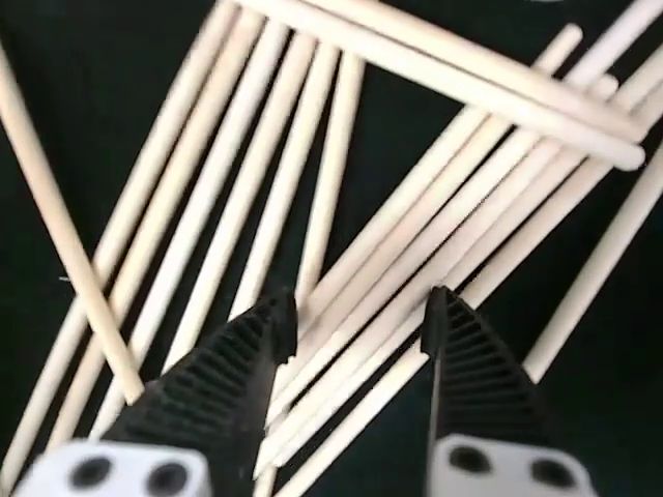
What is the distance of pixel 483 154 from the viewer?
0.117 m

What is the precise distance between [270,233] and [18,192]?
2.96 inches

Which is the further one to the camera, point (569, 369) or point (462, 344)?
point (569, 369)

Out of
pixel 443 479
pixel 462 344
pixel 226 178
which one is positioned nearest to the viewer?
pixel 443 479

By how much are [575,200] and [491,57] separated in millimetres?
41

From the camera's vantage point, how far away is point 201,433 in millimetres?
85

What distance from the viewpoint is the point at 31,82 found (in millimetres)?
126

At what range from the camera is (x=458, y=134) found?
11.5 centimetres

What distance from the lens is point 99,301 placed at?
0.455 ft

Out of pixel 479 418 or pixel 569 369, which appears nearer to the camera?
pixel 479 418

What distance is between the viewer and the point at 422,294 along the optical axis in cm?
13.0

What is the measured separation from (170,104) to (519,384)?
104 mm

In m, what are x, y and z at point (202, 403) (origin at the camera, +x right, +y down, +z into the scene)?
(-0.024, 0.031, 0.091)

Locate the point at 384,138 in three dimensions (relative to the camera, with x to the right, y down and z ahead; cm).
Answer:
(1.5, -2.7, 12.1)

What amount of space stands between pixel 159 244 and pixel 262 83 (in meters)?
0.056

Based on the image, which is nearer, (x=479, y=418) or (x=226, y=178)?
(x=479, y=418)

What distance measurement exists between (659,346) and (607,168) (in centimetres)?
5.6

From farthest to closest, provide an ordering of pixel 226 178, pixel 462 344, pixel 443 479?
pixel 226 178
pixel 462 344
pixel 443 479

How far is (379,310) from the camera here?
13.5 cm

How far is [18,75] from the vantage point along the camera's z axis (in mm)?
126

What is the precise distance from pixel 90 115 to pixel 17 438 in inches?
4.61

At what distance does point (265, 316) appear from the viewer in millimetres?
117

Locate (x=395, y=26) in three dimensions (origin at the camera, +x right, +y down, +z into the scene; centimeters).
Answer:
(1.5, -4.8, 10.5)
